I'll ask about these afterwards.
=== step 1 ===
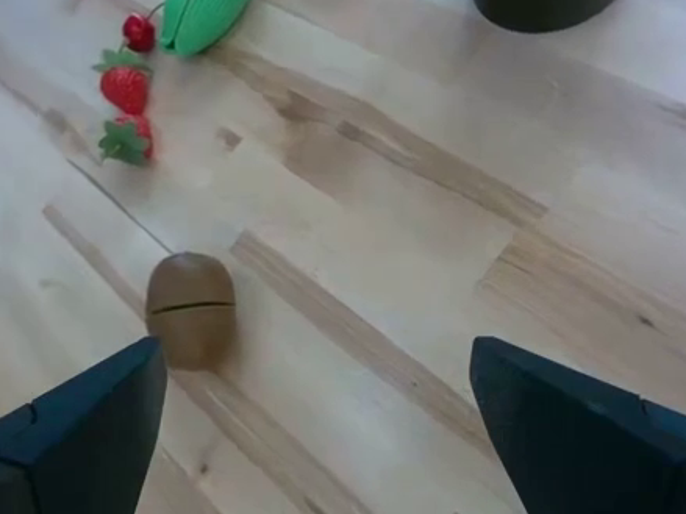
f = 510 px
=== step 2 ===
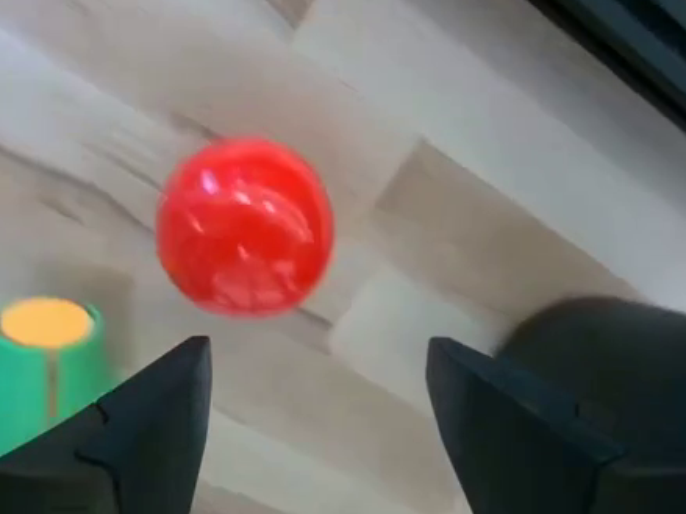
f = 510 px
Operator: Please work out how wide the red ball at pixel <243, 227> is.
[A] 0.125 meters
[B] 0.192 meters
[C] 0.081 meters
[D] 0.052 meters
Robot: D
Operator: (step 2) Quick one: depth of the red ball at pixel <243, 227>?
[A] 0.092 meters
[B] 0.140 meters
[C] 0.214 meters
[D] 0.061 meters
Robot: B
